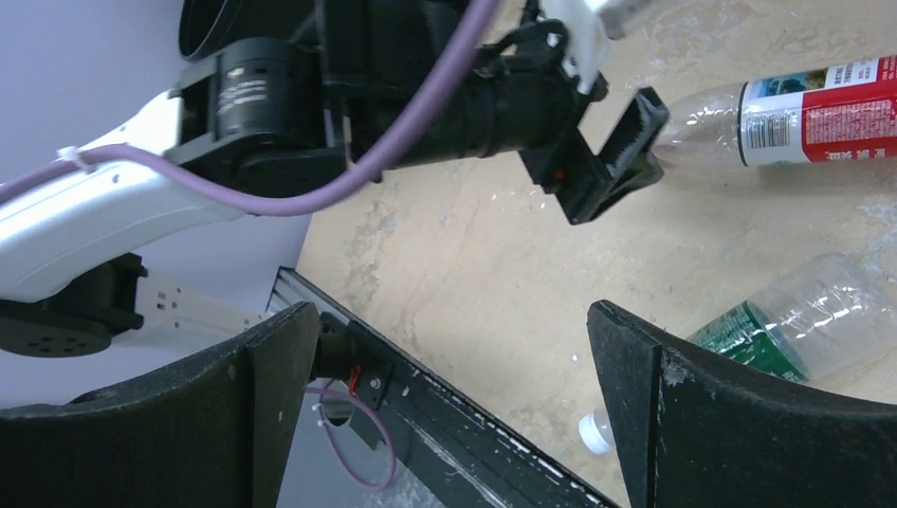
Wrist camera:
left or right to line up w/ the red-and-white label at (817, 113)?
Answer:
Right
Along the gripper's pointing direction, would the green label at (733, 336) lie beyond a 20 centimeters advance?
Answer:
No
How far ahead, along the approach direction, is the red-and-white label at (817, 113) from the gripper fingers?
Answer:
About 17.3 centimeters
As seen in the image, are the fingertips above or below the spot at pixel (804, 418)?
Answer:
Above
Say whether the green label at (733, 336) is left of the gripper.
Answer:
No
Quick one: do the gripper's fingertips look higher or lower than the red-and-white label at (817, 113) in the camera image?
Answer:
Lower
